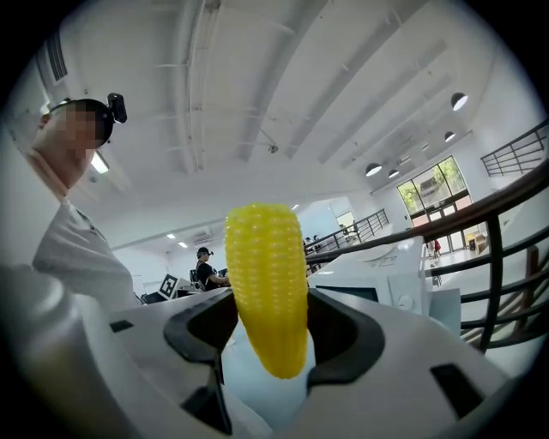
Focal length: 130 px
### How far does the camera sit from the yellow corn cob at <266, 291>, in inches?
3.3

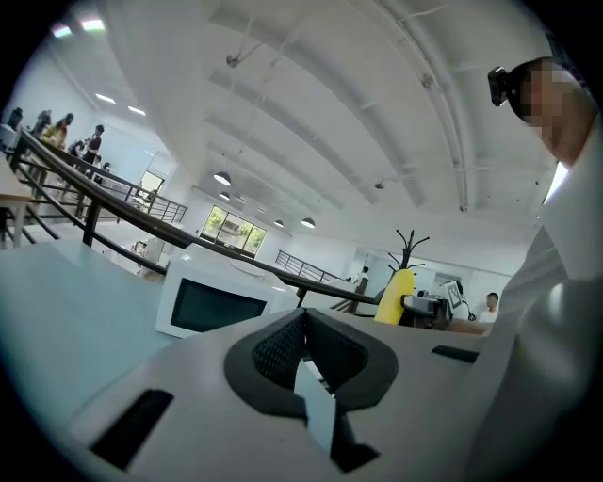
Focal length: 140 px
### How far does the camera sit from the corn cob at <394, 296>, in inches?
9.1

